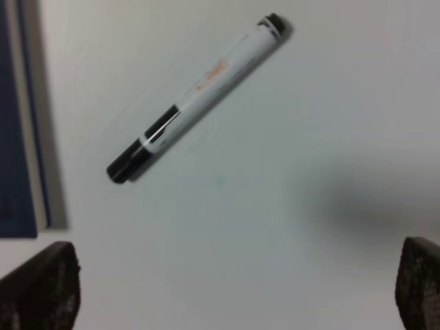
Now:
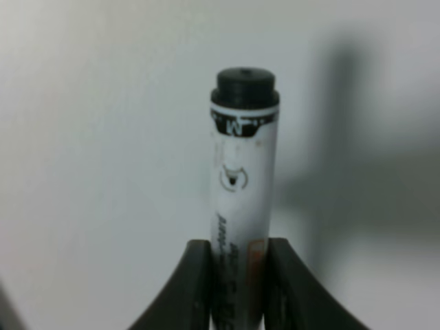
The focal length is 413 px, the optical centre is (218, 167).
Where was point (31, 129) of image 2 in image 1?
[112, 34]
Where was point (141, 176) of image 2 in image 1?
[171, 77]
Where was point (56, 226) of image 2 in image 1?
[109, 103]
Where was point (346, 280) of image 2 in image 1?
[287, 175]
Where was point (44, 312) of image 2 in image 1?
[82, 168]
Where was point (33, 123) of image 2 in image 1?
[115, 30]
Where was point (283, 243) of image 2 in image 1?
on the gripper
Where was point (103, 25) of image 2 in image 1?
out of view
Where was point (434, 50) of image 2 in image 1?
[352, 29]
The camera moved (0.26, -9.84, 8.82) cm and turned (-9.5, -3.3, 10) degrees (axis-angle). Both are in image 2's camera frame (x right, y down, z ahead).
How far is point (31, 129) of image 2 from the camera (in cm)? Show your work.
Match in image 1: (112, 34)
Lens distortion: small
Without the rotation = (112, 34) rotated by (9.5, 3.3, -10) degrees = (102, -23)
Parallax in y = -23 − 129 = -152 px
Pixels from centre = -23 − 167 = -190 px
Depth = (focal length × move down − pixels from centre × move ahead) ÷ parallax = (413 × (-9.84) − (-190) × 8.82) ÷ (-152) = (-4063.92 − (-1675.8)) ÷ (-152) = -2388.12 ÷ (-152) = 15.7 cm
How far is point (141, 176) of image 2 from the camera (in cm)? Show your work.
Match in image 1: (171, 77)
Lens distortion: small
Without the rotation = (171, 77) rotated by (9.5, 3.3, -10) degrees = (171, 11)
Parallax in y = 11 − 176 = -165 px
Pixels from centre = 11 − 167 = -156 px
Depth = (focal length × move down − pixels from centre × move ahead) ÷ parallax = (413 × (-9.84) − (-156) × 8.82) ÷ (-165) = (-4063.92 − (-1375.92)) ÷ (-165) = -2688 ÷ (-165) = 16.3 cm
